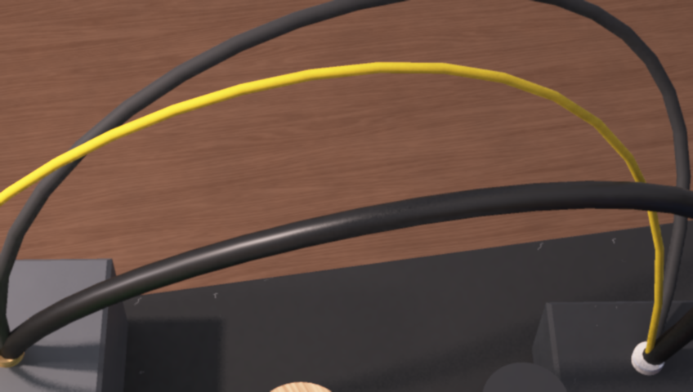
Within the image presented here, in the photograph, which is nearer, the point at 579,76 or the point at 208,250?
the point at 208,250

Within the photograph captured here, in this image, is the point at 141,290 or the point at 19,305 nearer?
the point at 141,290

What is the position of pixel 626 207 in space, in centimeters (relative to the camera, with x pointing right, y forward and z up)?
(10.1, 48.1, -0.4)

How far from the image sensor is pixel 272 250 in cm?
48.7

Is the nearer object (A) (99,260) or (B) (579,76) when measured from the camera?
(A) (99,260)

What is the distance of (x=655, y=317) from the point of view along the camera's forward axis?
57.3cm

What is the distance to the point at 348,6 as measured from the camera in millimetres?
496

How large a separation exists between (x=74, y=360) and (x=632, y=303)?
0.837ft

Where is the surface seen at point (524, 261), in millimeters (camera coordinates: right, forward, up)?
(92, 688, -34)

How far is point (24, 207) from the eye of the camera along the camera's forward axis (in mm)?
500

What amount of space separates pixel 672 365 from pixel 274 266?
0.91 meters

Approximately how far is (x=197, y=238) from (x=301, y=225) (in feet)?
3.39

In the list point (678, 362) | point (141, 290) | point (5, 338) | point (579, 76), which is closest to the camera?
point (141, 290)

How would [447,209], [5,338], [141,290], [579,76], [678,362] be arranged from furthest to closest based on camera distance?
1. [579,76]
2. [678,362]
3. [5,338]
4. [141,290]
5. [447,209]

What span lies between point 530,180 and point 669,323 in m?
0.95

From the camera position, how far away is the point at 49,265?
1.978ft

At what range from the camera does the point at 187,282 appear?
1.47 meters

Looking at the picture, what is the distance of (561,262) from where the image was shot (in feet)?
2.26

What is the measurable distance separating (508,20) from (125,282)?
124.5 cm

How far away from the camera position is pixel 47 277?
1.967ft

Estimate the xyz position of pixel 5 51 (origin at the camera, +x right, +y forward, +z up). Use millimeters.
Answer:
(-422, 1647, 179)

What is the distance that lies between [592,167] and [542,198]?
44.05 inches

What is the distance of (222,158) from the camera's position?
1566 mm
